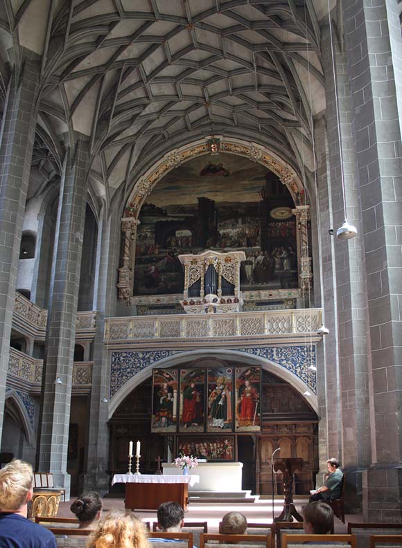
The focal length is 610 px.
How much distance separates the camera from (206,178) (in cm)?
2530

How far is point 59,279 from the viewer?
18859mm

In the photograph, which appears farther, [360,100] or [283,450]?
[283,450]

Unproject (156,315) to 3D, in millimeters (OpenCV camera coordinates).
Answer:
(-1616, 1514, 22297)

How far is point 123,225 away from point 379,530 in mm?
20111

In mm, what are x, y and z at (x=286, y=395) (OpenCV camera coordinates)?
(3049, 4332, 21625)

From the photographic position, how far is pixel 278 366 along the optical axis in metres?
20.6

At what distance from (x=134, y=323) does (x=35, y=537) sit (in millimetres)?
19655

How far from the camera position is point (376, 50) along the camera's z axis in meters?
9.50

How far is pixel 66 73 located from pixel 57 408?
10.2 meters

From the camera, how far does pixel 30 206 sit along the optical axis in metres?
25.7

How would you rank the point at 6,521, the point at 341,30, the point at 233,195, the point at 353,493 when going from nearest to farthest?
the point at 6,521, the point at 353,493, the point at 341,30, the point at 233,195

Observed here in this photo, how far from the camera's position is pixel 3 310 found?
14109mm

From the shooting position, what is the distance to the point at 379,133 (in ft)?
29.6

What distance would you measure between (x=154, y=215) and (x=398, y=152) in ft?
55.0

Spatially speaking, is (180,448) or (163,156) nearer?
(180,448)

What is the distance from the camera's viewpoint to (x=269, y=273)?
2277cm

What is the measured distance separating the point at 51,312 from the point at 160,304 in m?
5.67

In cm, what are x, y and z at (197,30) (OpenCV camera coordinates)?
(-10, -799, 1991)

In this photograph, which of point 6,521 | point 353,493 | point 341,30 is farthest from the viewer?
point 341,30

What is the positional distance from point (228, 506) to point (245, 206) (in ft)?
39.8

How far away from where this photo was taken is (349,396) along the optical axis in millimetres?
12438

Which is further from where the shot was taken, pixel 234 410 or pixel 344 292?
pixel 234 410
